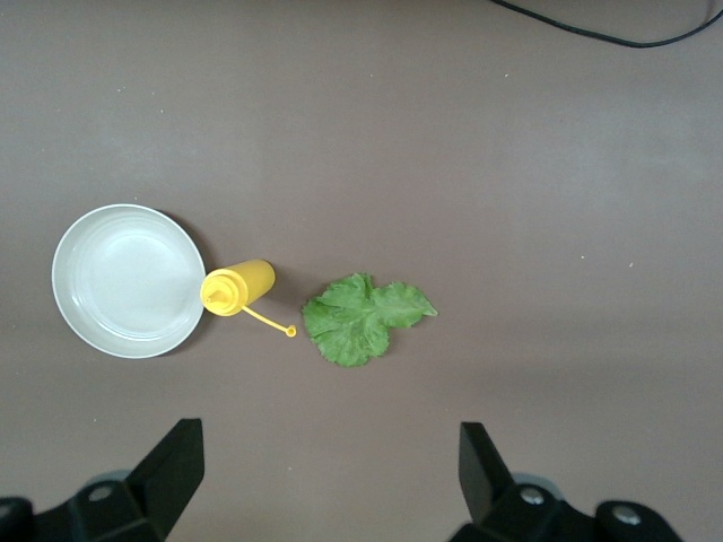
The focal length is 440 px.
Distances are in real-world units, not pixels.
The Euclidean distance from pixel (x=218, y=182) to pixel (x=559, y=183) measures 432mm.
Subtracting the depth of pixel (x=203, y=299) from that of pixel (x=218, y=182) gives 138mm.
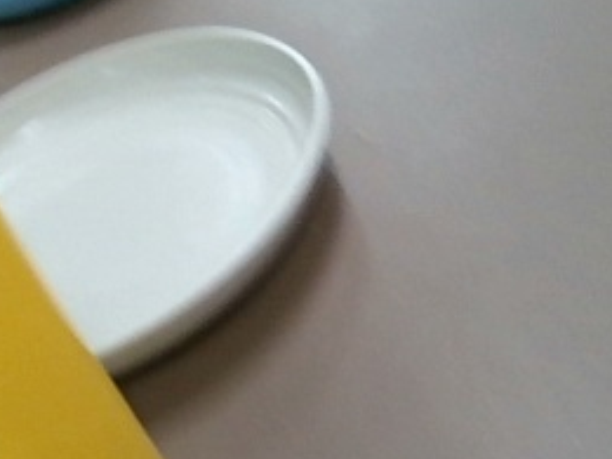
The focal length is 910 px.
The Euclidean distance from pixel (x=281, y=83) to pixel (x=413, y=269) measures 111mm.
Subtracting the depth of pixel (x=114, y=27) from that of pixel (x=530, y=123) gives -173mm.
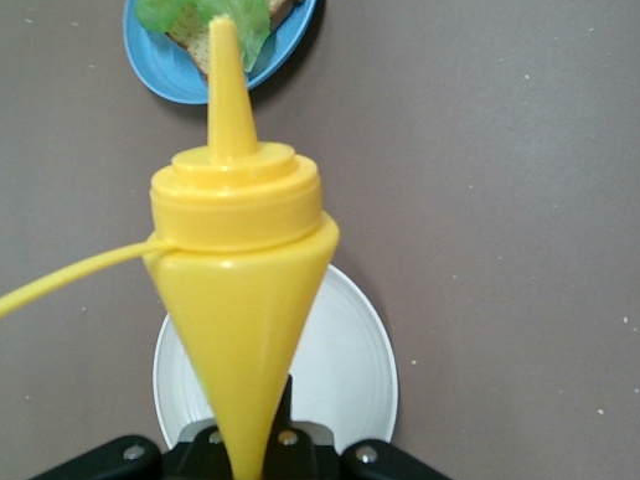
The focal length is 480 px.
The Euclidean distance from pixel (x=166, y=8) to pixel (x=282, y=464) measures 405mm.
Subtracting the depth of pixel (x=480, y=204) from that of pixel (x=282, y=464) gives -231mm.
